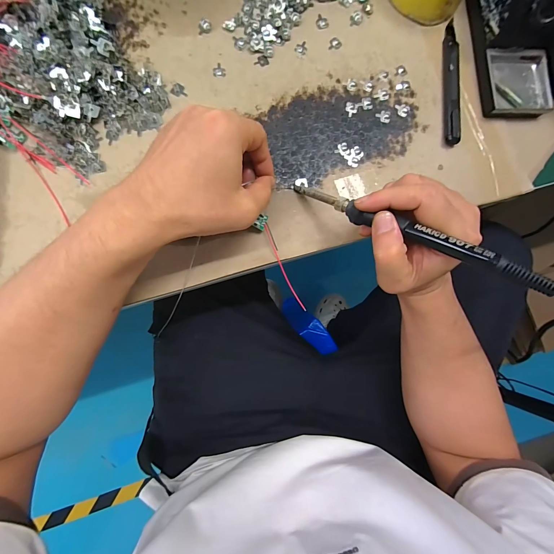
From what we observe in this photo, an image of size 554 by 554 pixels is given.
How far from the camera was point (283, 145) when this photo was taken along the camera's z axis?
0.284 m

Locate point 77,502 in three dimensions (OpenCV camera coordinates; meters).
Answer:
(-0.635, 0.716, 0.894)

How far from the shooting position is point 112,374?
3.314 feet

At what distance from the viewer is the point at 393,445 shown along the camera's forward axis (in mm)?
351

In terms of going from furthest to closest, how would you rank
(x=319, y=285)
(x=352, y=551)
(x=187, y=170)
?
(x=319, y=285) → (x=352, y=551) → (x=187, y=170)

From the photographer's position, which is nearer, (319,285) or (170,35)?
(170,35)

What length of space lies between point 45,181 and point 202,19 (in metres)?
0.223

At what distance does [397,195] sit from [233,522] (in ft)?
0.994

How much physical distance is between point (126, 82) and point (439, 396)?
17.58 inches

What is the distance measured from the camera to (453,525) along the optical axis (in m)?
0.226

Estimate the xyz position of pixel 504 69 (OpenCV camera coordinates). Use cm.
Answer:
(25.0, -22.8, 30.9)

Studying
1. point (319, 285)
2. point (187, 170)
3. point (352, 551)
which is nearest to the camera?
point (187, 170)

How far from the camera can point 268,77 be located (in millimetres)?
290

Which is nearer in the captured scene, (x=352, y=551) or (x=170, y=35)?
(x=352, y=551)

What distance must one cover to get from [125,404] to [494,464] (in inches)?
42.98

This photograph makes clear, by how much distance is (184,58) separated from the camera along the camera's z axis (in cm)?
28.3

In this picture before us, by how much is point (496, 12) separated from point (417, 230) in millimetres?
321

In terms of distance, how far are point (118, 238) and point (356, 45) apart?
12.33 inches

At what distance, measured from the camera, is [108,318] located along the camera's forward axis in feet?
0.723

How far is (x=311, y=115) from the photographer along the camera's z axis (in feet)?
0.951

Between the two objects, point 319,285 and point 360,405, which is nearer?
point 360,405

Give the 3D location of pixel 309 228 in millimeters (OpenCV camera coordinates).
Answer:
(32, -48, 278)

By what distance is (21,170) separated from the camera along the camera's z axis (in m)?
0.259
